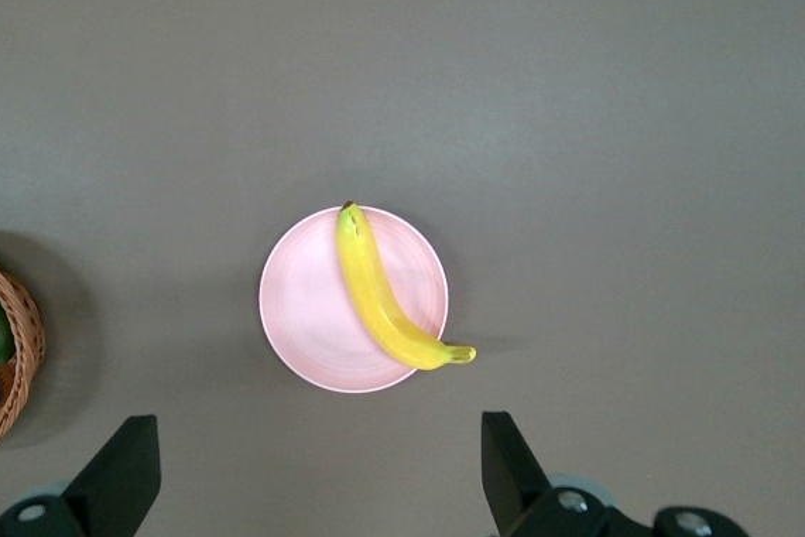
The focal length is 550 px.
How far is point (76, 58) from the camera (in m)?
0.590
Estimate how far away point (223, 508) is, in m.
0.614
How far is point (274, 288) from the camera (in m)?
0.578
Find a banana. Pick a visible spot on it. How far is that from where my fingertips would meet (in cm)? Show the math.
Where the fingertips would meet: at (320, 423), depth ≈ 16.4 cm
Banana: at (382, 300), depth ≈ 54.7 cm
Forward = object depth - fingertip depth = 54.7 - 16.4 = 38.3 cm
Right of the fingertips ≈ 3.6 cm
Down from the fingertips ≈ 1.6 cm
Distance = sqrt(forward^2 + right^2 + down^2) = sqrt(38.3^2 + 3.6^2 + 1.6^2) = 38.5 cm
